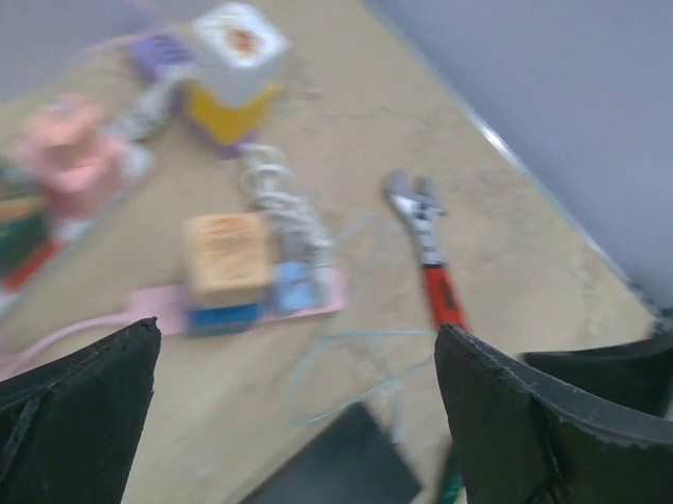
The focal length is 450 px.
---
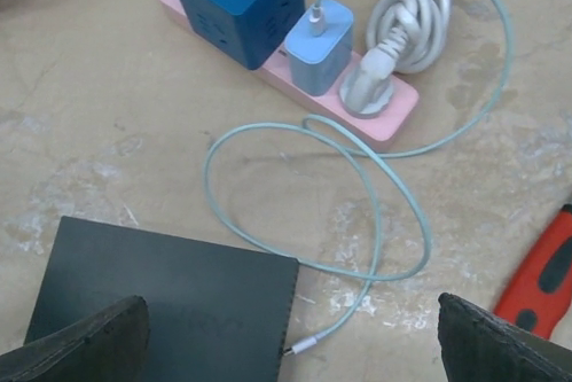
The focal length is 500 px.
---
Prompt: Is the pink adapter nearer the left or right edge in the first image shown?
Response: Left

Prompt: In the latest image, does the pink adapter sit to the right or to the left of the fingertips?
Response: Right

